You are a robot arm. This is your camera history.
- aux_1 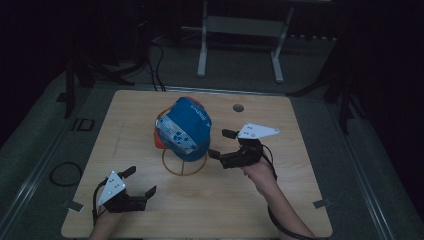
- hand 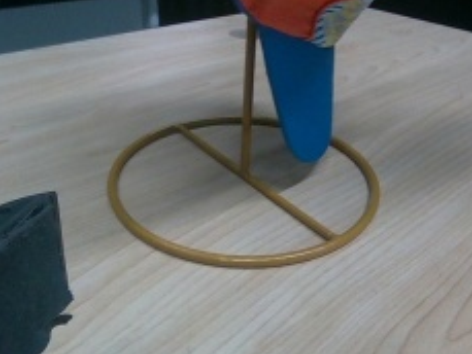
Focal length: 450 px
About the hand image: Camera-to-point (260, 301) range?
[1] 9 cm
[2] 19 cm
[2]
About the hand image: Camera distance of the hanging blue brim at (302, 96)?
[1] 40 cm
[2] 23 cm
[2]
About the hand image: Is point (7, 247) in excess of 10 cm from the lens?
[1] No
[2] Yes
[1]
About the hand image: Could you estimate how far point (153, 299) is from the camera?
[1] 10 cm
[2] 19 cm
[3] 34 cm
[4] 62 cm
[2]
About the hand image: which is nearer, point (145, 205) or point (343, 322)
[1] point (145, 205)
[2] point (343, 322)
[2]
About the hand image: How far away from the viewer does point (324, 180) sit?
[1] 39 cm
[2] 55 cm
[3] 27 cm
[3]
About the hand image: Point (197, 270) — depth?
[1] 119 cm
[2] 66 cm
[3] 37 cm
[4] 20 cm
[4]
